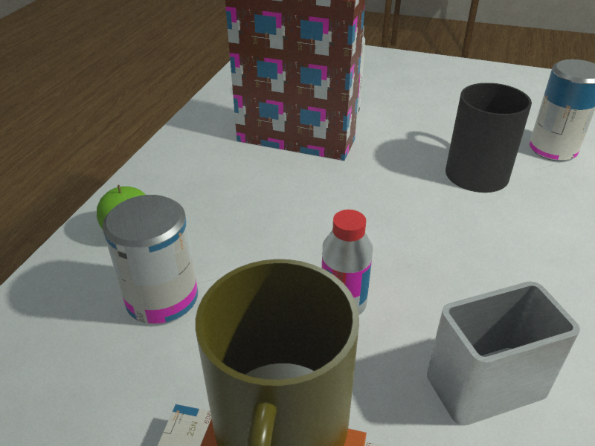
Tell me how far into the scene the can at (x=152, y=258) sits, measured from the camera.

Approx. 50 cm

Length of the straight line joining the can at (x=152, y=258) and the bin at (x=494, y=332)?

Approx. 31 cm

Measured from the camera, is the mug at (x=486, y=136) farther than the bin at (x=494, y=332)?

Yes

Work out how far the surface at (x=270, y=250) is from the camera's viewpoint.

Approx. 64 cm

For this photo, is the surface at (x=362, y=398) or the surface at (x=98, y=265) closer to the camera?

The surface at (x=362, y=398)

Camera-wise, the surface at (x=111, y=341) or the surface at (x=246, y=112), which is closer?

The surface at (x=111, y=341)

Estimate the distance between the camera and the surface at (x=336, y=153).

Approx. 77 cm

